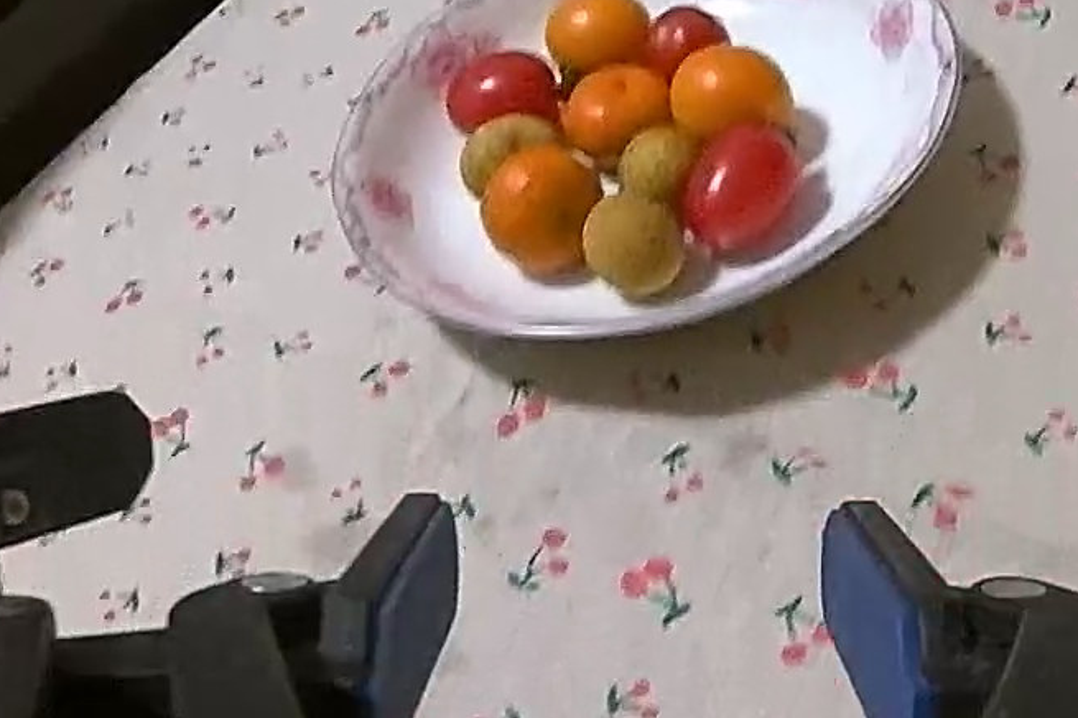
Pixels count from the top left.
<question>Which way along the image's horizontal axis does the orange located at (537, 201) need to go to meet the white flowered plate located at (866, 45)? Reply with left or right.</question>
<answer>right</answer>
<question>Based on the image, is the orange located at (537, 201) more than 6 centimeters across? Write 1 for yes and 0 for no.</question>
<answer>0</answer>
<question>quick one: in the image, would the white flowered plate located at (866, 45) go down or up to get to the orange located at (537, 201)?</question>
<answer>down</answer>
